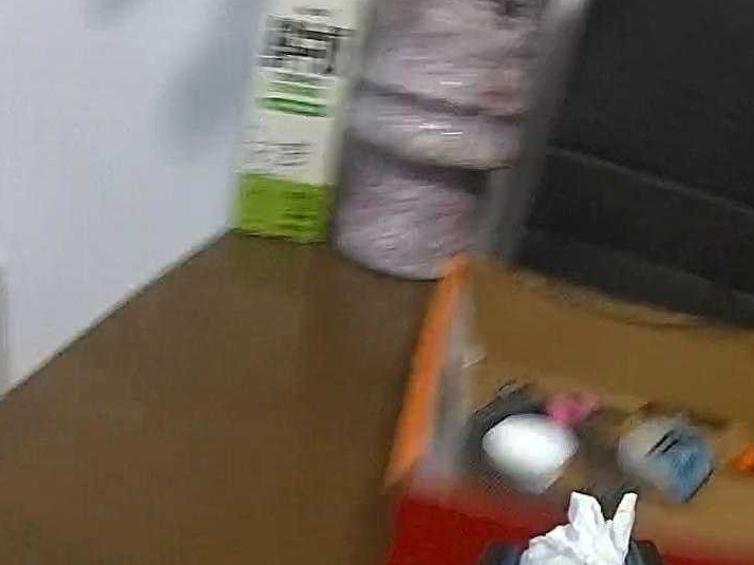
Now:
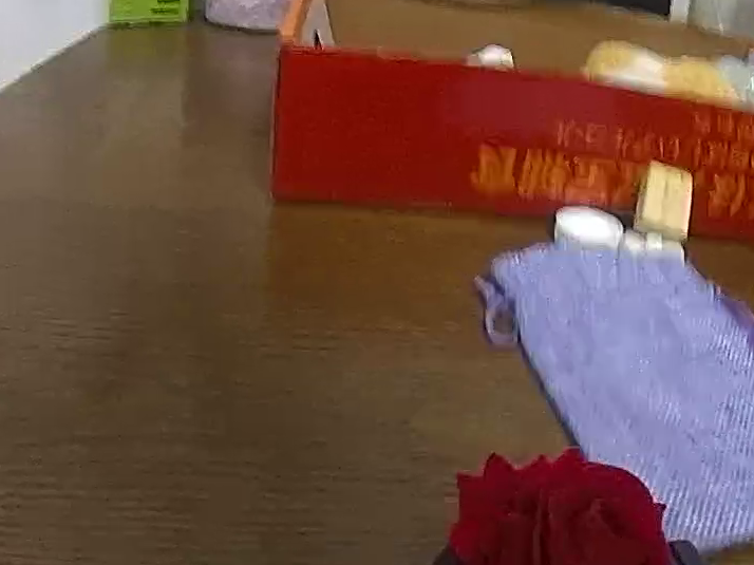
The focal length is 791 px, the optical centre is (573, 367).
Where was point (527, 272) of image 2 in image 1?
out of view
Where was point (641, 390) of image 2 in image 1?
out of view
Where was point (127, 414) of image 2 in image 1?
out of view
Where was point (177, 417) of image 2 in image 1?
out of view
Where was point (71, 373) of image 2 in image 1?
out of view
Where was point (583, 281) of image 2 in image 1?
out of view
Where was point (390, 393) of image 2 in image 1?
out of view
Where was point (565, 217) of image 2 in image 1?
out of view
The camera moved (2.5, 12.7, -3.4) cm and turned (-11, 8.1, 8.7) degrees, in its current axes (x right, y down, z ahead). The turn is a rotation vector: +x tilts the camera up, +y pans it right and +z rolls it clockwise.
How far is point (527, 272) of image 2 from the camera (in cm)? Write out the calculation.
Match in image 1: out of view, so can't triangulate
Depth ~ 28.9 cm
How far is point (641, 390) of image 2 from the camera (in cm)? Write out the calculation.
Match in image 1: out of view, so can't triangulate
Depth ~ 25.7 cm
